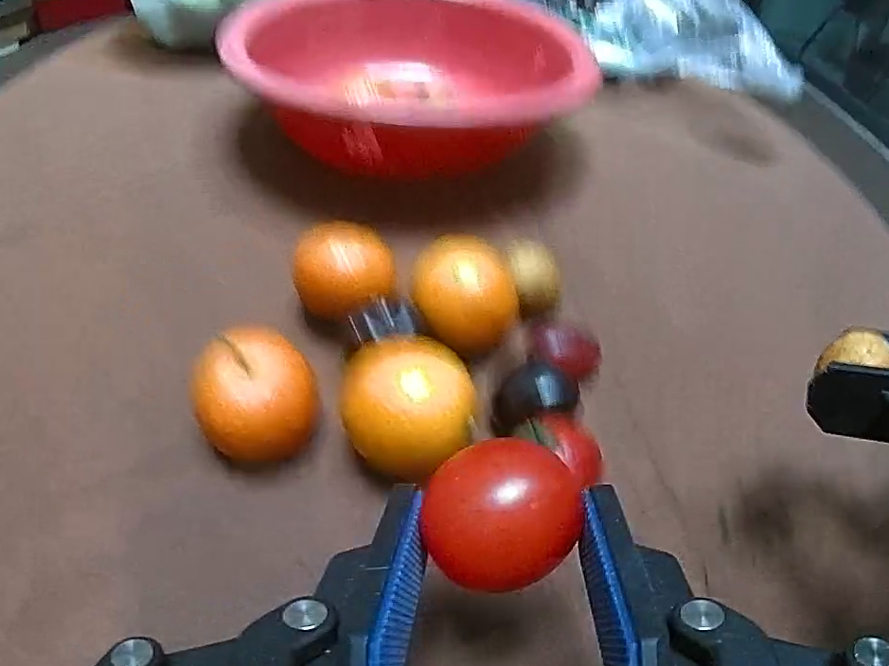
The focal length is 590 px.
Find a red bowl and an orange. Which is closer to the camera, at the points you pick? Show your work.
Red bowl: at (385, 76), depth ~ 33.4 cm
Orange: at (406, 395), depth ~ 15.9 cm
Comparison: 15.9 < 33.4
Closer to the camera: orange
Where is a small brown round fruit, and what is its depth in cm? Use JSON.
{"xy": [859, 344], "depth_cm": 14.3}
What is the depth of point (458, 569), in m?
0.10
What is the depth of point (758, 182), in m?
0.36
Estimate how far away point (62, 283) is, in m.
0.20
